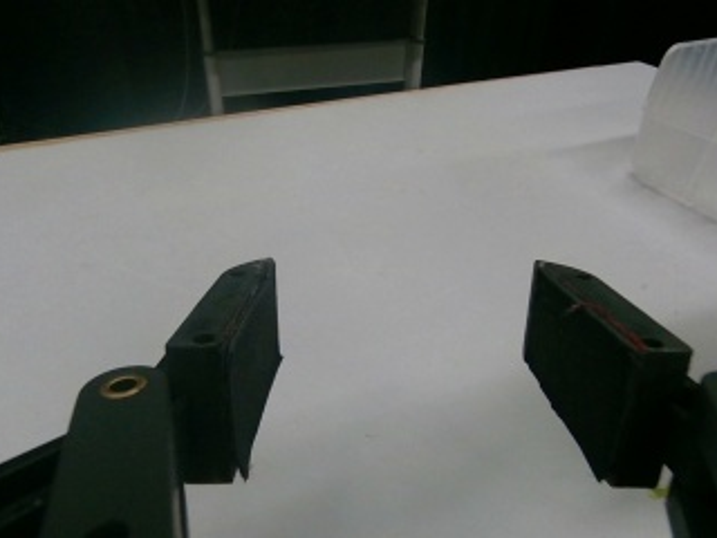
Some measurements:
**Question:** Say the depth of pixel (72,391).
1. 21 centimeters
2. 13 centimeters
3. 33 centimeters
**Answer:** 1.

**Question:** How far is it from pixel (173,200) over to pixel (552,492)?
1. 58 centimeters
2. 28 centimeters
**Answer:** 2.

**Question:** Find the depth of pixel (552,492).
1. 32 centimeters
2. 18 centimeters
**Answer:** 2.

